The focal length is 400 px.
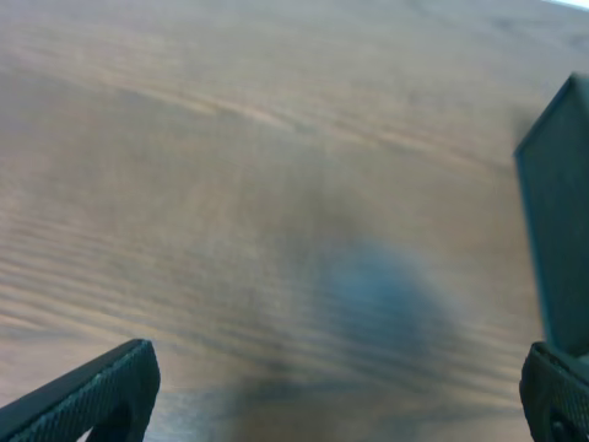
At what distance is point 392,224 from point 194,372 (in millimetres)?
154

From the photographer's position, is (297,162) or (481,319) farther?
(297,162)

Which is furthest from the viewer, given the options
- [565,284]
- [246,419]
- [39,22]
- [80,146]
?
[39,22]

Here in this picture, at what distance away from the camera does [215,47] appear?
366 mm

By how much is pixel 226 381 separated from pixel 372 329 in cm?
8.5

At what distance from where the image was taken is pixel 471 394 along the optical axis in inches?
8.34

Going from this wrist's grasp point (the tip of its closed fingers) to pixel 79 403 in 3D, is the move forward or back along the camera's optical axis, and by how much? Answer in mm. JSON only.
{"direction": "back", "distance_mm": 22}

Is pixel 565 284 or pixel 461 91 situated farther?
pixel 461 91

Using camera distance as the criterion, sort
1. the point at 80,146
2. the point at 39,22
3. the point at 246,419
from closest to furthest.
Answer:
the point at 246,419 → the point at 80,146 → the point at 39,22

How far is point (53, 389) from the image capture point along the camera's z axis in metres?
0.073

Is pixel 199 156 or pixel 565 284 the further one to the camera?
pixel 199 156

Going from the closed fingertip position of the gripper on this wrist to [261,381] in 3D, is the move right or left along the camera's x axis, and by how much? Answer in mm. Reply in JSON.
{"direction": "left", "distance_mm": 26}

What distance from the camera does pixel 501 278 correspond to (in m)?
0.254

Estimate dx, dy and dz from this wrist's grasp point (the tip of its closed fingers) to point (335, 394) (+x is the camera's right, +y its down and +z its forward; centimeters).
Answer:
(1.3, 5.8, 11.4)

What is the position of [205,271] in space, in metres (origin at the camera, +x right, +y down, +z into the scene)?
(-0.052, 0.030, 0.243)

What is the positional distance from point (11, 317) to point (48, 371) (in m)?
0.038

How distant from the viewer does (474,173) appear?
0.305m

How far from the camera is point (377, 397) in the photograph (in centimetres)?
20.9

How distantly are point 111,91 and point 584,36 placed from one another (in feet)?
1.737

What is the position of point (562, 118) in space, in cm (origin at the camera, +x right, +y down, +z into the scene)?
(18.6, -7.1, 25.7)

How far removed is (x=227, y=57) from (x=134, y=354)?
321mm

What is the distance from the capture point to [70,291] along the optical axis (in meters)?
0.232

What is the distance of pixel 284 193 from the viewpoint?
0.919 feet

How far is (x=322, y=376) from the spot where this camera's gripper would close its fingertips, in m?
0.129

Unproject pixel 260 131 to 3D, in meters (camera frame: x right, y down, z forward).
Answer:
(-0.025, -0.068, 0.311)

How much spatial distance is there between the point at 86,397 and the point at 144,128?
0.260m

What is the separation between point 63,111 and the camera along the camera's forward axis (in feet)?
1.007
